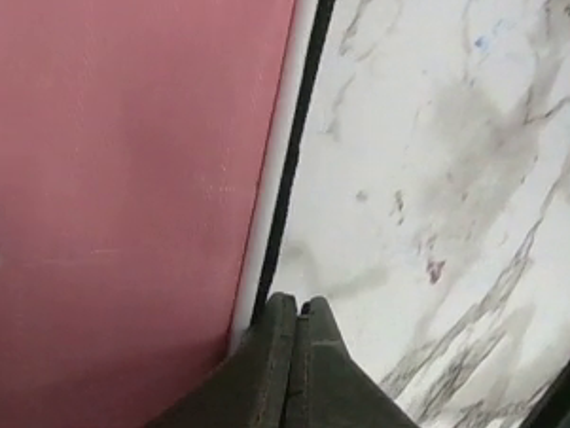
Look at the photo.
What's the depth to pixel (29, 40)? 121 mm
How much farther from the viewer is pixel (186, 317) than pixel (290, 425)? 72 mm
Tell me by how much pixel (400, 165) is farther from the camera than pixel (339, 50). 25 mm
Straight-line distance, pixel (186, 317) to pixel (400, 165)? 65 mm
